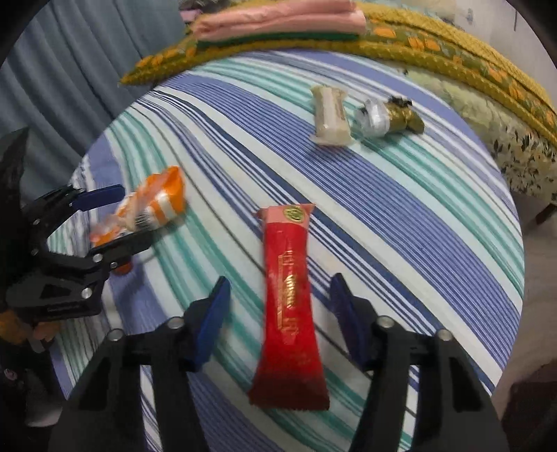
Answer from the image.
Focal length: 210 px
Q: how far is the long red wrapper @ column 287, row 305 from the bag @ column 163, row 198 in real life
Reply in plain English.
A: Around 106 mm.
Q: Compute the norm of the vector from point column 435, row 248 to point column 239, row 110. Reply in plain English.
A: Estimated: 223 mm.
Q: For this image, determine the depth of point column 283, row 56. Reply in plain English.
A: It's roughly 272 mm from the lens.
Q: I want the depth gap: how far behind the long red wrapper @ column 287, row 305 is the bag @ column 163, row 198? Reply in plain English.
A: About 34 mm.
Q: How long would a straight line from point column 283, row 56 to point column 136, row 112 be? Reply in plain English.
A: It's about 262 mm.
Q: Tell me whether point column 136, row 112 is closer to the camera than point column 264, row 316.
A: No
